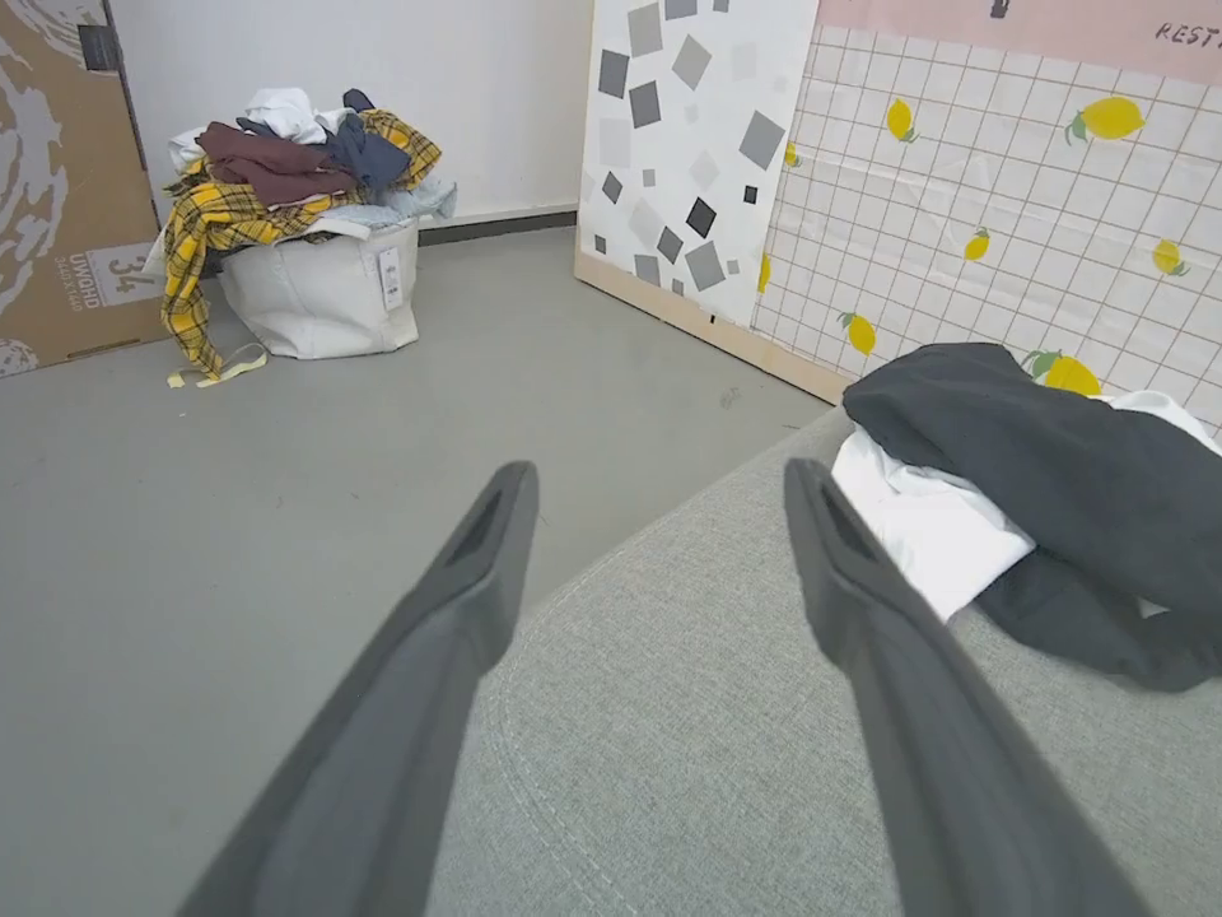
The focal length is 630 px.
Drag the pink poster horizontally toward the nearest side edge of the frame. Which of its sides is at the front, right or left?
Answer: Right
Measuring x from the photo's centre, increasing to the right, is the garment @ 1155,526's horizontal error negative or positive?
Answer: Positive
